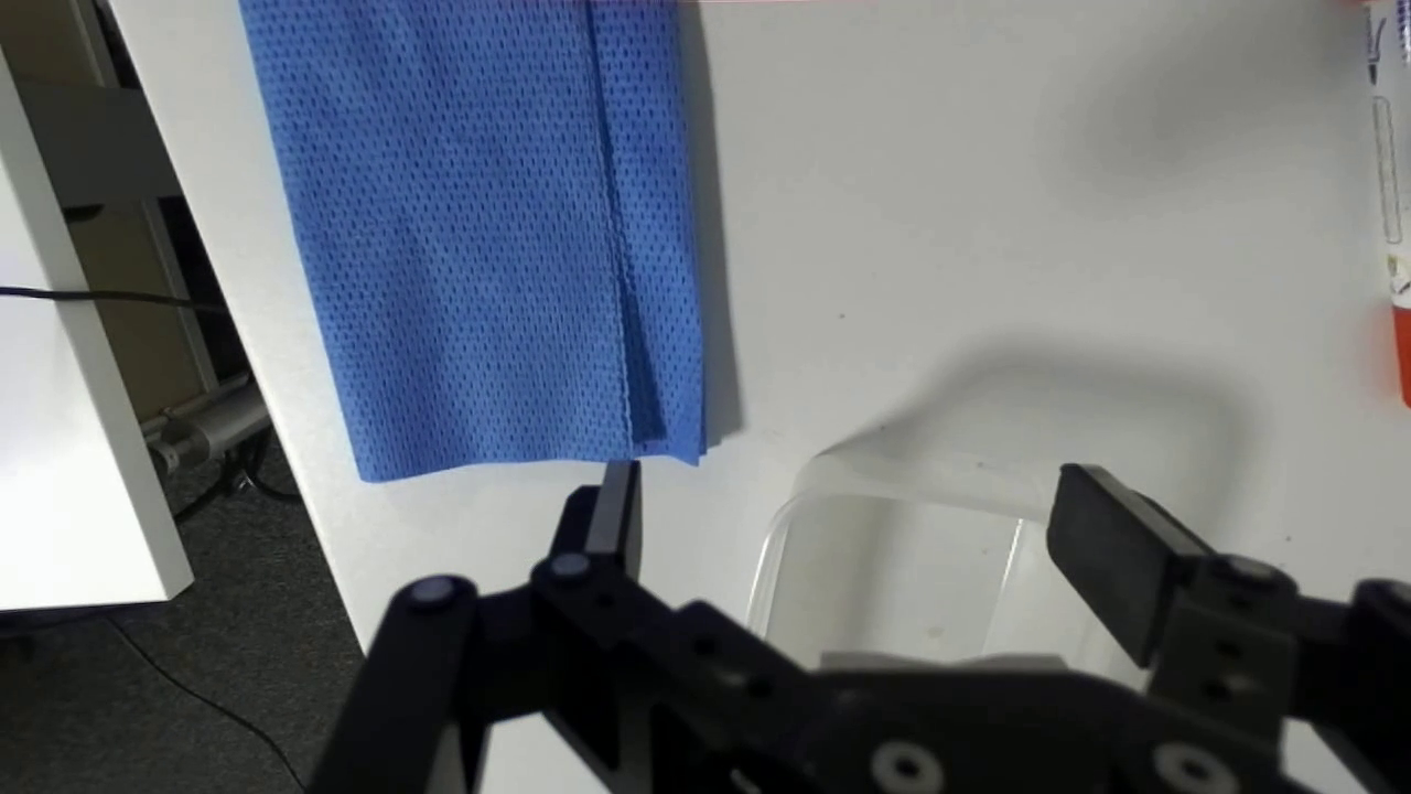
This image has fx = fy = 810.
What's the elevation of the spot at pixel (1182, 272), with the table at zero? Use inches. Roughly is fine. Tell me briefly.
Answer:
It's 0 inches up.
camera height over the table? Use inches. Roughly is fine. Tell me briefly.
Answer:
The camera is at 11 inches.
